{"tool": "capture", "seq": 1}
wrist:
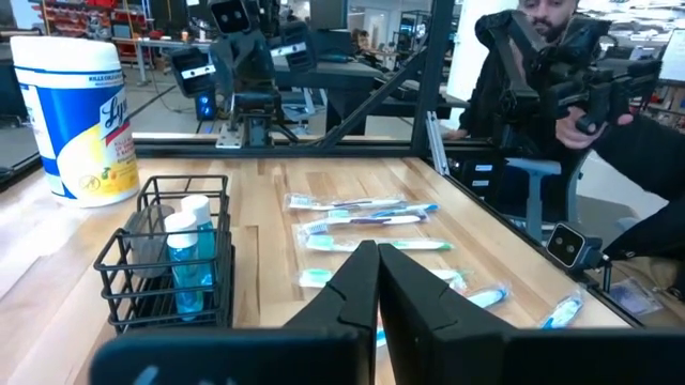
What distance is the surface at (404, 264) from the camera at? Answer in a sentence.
The surface at (404, 264) has a depth from the camera of 88 mm.
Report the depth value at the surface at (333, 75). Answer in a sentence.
Seen from the camera, the surface at (333, 75) lies at a depth of 991 mm.
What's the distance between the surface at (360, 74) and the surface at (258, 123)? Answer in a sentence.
As the crow flies, the surface at (360, 74) to the surface at (258, 123) is 439 mm.
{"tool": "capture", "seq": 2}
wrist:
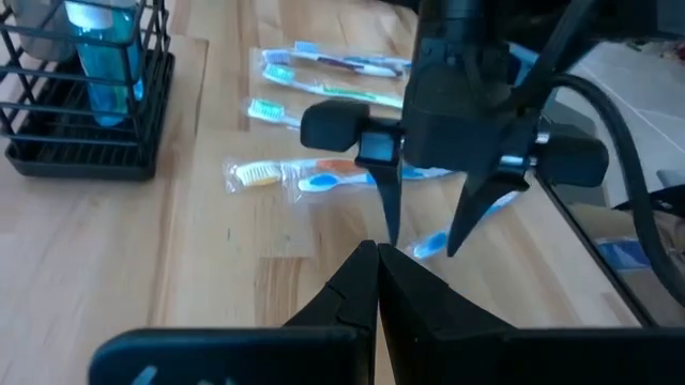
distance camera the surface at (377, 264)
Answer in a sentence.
Seen from the camera, the surface at (377, 264) lies at a depth of 88 mm.
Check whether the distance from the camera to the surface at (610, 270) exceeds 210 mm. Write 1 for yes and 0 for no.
1
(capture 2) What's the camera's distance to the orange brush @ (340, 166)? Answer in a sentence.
Judging by eye, the orange brush @ (340, 166) is 349 mm from the camera.
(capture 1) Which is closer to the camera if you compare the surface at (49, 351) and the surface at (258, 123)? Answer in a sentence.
Between the surface at (258, 123) and the surface at (49, 351), the nearer to the camera turns out to be the surface at (49, 351).
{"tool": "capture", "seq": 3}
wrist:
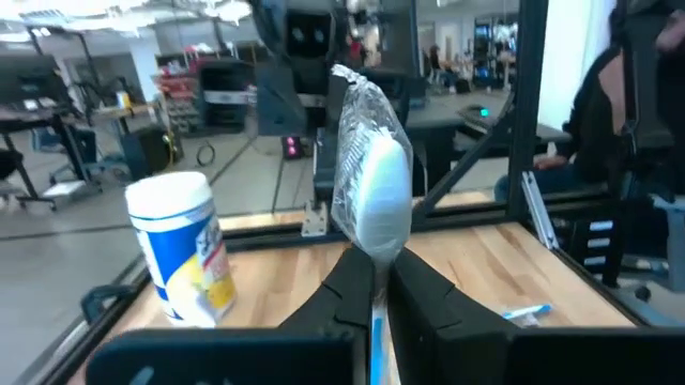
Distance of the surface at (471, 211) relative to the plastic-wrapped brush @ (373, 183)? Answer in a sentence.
The surface at (471, 211) lies at a distance from the plastic-wrapped brush @ (373, 183) of about 700 mm.
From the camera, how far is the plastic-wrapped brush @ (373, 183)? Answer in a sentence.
The z-distance from the camera to the plastic-wrapped brush @ (373, 183) is 85 mm.
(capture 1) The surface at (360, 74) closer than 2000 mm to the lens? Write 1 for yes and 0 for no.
1
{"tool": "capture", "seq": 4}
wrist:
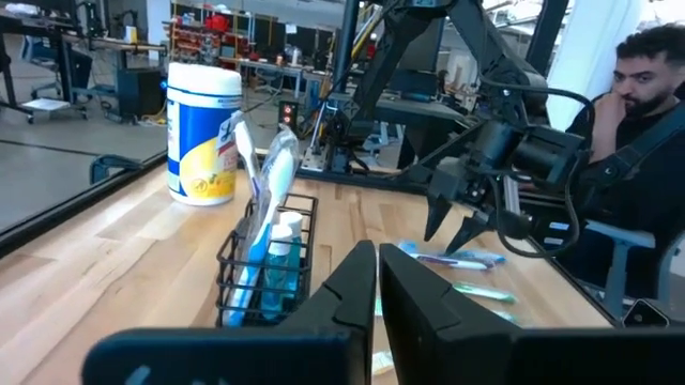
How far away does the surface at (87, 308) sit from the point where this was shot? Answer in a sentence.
Along the camera's viewing axis, the surface at (87, 308) is 316 mm out.
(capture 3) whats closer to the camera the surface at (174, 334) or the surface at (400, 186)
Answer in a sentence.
In the depth comparison of the surface at (174, 334) and the surface at (400, 186), the closer one is the surface at (174, 334).
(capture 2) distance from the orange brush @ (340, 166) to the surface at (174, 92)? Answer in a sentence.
A string stretched from the orange brush @ (340, 166) to the surface at (174, 92) would measure 195 mm.
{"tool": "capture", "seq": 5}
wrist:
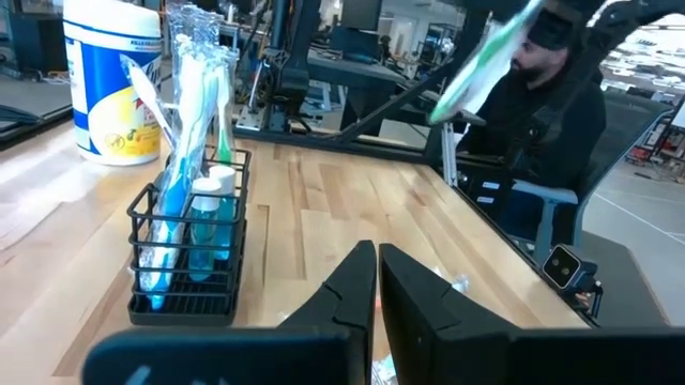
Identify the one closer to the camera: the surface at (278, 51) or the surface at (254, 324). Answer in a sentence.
Between the surface at (278, 51) and the surface at (254, 324), the lens is nearest to the surface at (254, 324).
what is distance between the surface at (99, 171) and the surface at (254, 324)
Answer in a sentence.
In the real scene, the surface at (99, 171) and the surface at (254, 324) are separated by 312 mm, point to point.
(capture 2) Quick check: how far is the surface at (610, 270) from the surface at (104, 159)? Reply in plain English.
Straight-line distance, the surface at (610, 270) to the surface at (104, 159): 499 mm.
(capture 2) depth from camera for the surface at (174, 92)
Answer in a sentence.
The image puts the surface at (174, 92) at a depth of 366 mm.
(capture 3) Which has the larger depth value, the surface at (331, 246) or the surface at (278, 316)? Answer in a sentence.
Of the surface at (331, 246) and the surface at (278, 316), the one farther from the camera is the surface at (331, 246).
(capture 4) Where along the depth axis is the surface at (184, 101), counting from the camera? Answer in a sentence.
The distance between the lens and the surface at (184, 101) is 475 mm.
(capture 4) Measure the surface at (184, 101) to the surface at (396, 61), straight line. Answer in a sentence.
Between the surface at (184, 101) and the surface at (396, 61), the distance is 373 mm.
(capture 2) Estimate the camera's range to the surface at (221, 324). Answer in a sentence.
The z-distance from the camera to the surface at (221, 324) is 218 mm.
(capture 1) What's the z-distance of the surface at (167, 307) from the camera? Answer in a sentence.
The surface at (167, 307) has a depth from the camera of 297 mm.
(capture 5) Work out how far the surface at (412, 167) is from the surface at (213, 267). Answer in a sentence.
The distance of the surface at (412, 167) from the surface at (213, 267) is about 507 mm.
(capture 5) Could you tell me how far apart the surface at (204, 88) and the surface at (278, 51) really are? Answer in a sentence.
The vector from the surface at (204, 88) to the surface at (278, 51) has a length of 477 mm.
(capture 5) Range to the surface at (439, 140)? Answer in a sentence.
The surface at (439, 140) is at a depth of 742 mm.
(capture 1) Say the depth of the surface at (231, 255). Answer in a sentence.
Looking through the camera, the surface at (231, 255) is about 384 mm away.
